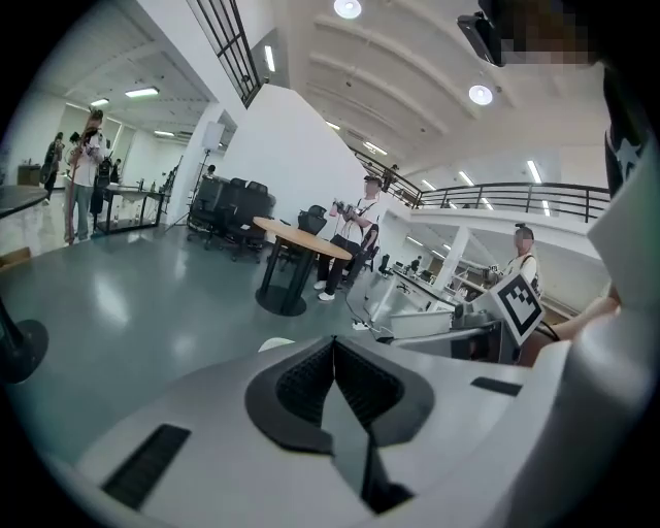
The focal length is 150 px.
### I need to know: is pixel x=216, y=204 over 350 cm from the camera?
Nope.

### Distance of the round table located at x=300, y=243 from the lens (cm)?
About 99.4 cm.

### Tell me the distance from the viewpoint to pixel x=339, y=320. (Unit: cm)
About 168.1 cm.

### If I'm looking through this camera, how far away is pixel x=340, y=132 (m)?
About 5.781 m.

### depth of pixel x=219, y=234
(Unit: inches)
About 91.3 in.

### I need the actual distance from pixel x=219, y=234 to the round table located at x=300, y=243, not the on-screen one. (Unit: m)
About 2.208 m.

